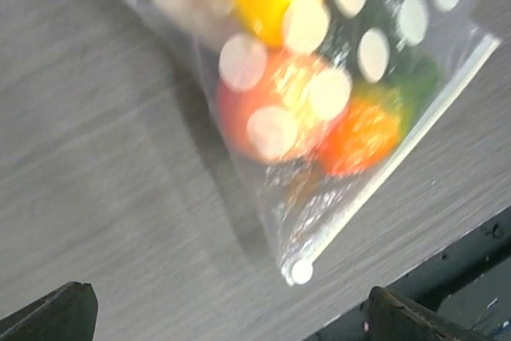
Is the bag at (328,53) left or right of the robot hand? right
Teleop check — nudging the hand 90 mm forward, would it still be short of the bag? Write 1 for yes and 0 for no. 1
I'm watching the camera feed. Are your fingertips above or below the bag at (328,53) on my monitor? below
